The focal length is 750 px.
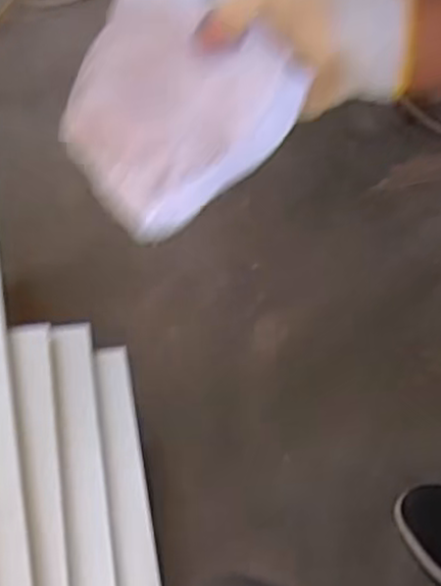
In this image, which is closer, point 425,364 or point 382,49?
point 382,49

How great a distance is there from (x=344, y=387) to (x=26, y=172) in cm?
60.2

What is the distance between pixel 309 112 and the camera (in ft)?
1.560

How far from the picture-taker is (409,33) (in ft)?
1.454

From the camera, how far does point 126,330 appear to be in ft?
3.119

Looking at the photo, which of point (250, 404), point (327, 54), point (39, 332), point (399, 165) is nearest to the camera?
point (327, 54)

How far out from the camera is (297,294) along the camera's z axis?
1.040 metres

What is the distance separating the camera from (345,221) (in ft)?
3.656

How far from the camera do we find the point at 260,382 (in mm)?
950

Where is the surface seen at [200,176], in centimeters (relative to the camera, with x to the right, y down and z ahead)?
(-1.3, -7.3, 47.0)

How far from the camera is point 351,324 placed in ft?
3.308

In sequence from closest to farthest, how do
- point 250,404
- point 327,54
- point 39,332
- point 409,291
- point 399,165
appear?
point 327,54
point 39,332
point 250,404
point 409,291
point 399,165

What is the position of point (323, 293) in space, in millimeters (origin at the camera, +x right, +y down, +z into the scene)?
(139, -1, 1044)

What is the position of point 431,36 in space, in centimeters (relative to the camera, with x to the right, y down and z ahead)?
(12.2, -15.0, 44.7)

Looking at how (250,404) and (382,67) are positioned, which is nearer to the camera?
(382,67)

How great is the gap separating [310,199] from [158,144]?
656mm

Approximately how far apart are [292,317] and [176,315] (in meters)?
0.160

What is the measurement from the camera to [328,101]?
0.473 m

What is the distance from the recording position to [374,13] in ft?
1.474

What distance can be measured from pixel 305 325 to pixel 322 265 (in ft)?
0.350

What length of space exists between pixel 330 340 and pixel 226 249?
18.2 centimetres

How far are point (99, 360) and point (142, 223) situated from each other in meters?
0.334

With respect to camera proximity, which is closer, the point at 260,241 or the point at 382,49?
the point at 382,49
